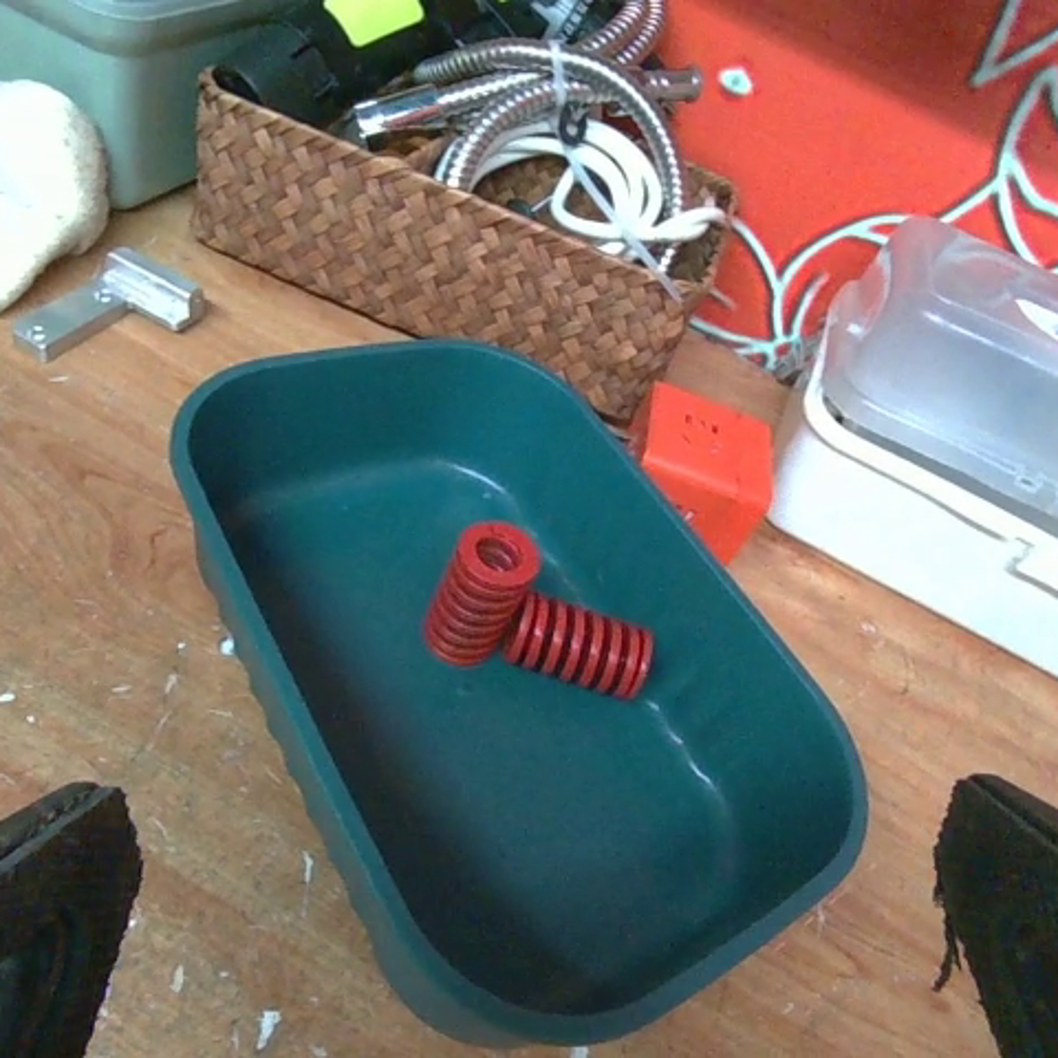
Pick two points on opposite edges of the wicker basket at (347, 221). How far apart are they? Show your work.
Real size ≈ 25.1 cm
Opposite edges: (199, 180), (683, 329)
Size in the image = sqrt((683 - 199)^2 + (329 - 180)^2) = 506 px
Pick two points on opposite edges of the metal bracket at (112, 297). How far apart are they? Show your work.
Real size ≈ 7.3 cm
Opposite edges: (23, 318), (193, 280)
Size in the image = sqrt((193 - 23)^2 + (318 - 280)^2) = 174 px
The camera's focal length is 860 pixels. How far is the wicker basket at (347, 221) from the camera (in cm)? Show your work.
Depth = focal length * real size / size in the image = 860 * 25.1 / 506 = 42.7 cm
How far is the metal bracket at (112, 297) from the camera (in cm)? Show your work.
Depth = focal length * real size / size in the image = 860 * 7.3 / 174 = 36.1 cm
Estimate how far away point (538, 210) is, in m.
0.454
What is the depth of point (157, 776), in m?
0.265
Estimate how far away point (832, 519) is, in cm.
42.2
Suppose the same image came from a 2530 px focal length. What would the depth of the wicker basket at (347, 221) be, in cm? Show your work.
Depth = focal length * real size / size in the image = 2530 * 25.1 / 506 = 125.5 cm
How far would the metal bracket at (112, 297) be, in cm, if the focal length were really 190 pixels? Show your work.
Depth = focal length * real size / size in the image = 190 * 7.3 / 174 = 8.0 cm
